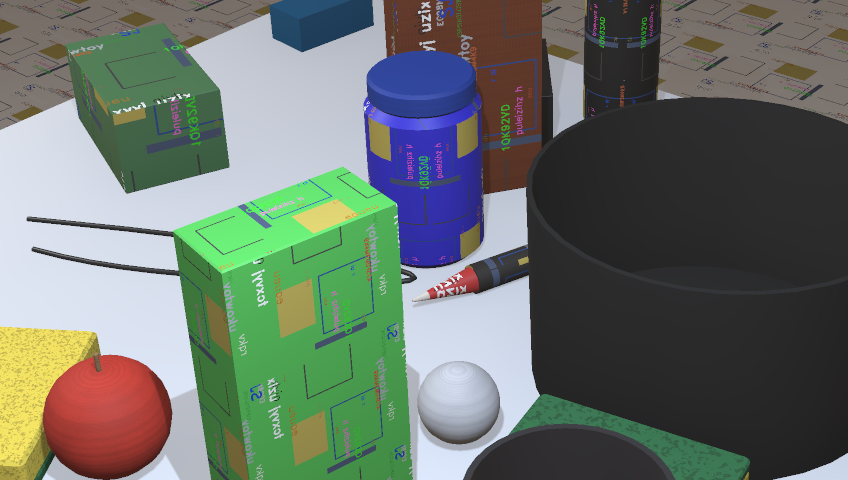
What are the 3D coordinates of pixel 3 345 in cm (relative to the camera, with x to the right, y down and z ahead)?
(-23.3, 5.8, 80.2)

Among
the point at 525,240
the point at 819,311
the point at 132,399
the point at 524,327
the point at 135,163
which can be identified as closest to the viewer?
the point at 819,311

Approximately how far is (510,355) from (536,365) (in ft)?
0.127

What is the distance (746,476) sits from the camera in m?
0.685

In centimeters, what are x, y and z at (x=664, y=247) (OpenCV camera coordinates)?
(14.5, 0.5, 87.2)

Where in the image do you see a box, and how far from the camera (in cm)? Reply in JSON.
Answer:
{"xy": [148, 107], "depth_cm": 96.5}

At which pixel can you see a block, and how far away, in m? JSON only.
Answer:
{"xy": [318, 21], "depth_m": 1.173}

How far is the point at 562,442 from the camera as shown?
0.616 metres

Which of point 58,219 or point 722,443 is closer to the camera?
point 722,443

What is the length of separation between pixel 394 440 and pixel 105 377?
6.05 inches

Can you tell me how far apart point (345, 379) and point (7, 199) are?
1.459 ft

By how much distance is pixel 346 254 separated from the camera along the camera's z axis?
1.976 feet

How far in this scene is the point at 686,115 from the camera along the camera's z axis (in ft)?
2.717

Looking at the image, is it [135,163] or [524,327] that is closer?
[524,327]

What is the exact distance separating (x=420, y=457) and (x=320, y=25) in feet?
1.716

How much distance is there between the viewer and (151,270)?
90.1 centimetres

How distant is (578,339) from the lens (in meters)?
0.718

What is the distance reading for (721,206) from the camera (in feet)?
2.807

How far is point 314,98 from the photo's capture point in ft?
3.616
